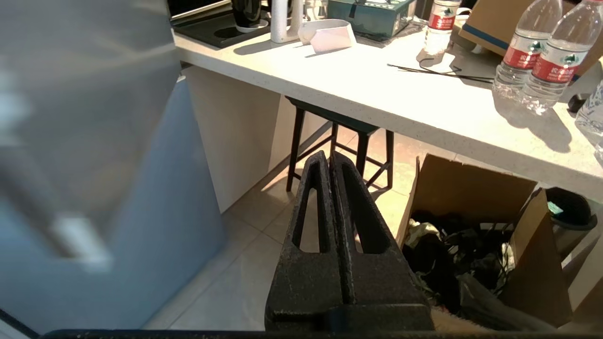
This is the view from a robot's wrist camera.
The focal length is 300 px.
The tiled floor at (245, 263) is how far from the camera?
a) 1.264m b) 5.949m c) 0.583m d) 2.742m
a

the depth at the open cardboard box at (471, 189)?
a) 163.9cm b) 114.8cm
b

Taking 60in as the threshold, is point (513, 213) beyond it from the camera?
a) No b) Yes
a

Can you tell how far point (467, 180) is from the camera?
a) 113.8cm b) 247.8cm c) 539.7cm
a

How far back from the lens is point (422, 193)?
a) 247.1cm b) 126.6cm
b

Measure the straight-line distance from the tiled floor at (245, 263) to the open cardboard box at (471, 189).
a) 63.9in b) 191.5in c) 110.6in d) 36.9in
d

